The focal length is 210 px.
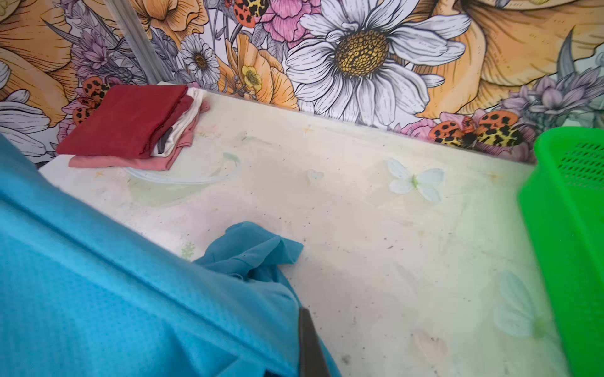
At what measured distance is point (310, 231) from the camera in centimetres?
35.3

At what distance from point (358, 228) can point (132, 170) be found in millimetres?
482

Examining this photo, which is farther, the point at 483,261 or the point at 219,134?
the point at 219,134

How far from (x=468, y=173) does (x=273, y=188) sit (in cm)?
37.2

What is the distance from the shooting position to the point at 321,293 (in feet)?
0.983

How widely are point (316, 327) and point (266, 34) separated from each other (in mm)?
545

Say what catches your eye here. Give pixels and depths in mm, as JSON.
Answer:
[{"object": "dark maroon t-shirt", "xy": [124, 120], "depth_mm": 460}]

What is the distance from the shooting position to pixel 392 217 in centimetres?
35.9

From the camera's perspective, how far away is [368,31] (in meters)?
0.386

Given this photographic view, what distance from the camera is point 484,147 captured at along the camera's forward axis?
17.44 inches

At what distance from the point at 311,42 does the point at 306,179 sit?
0.891ft

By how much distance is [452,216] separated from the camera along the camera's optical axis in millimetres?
354

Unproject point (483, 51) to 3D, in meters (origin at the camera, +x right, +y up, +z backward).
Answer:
(0.300, 0.223, -0.341)

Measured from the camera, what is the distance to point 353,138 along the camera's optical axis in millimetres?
471

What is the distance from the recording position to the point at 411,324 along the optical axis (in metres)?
0.274

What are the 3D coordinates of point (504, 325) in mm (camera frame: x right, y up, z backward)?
(264, -148, -267)

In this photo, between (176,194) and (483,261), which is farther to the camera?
(176,194)

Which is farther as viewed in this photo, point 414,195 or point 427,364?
point 414,195
